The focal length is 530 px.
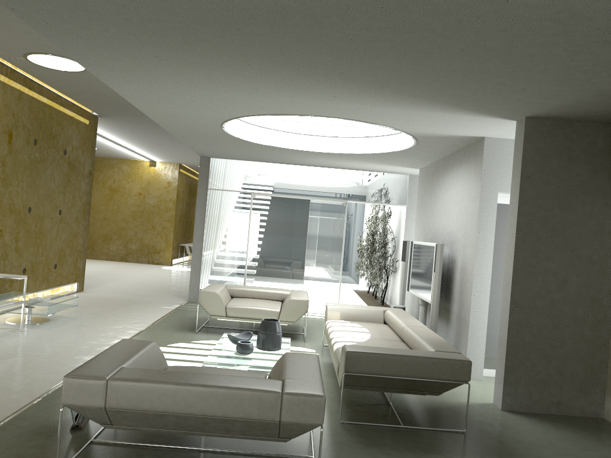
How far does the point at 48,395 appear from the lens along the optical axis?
4233mm

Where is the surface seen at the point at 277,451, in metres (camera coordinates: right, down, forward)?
(-0.19, 1.49, 3.55)

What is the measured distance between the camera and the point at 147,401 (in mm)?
2949

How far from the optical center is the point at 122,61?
4.17 meters

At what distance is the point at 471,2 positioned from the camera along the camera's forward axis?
2.65 metres

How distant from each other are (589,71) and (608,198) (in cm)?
180

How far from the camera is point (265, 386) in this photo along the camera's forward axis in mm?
3026

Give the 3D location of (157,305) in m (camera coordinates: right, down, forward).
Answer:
(-2.53, 1.31, 9.04)

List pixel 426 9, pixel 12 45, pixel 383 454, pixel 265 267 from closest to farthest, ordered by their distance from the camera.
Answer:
pixel 426 9 → pixel 383 454 → pixel 12 45 → pixel 265 267

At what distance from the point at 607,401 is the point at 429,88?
3275 mm

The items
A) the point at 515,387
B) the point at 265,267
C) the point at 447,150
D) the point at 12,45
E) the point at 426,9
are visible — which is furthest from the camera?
the point at 265,267

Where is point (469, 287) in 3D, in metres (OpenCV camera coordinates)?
(1.86, 0.66, 5.97)

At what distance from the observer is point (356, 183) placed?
32.3ft

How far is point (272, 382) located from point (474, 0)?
2341 millimetres

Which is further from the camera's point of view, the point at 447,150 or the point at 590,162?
the point at 447,150

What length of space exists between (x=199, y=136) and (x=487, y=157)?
392 centimetres

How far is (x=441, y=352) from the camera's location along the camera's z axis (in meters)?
4.40

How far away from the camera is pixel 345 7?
9.31 feet

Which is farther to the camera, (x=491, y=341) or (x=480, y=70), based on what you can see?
(x=491, y=341)

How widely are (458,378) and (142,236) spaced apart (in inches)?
562

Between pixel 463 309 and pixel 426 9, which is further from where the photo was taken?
pixel 463 309

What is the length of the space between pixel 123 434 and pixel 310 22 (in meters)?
2.94

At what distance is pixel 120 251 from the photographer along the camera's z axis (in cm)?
1689
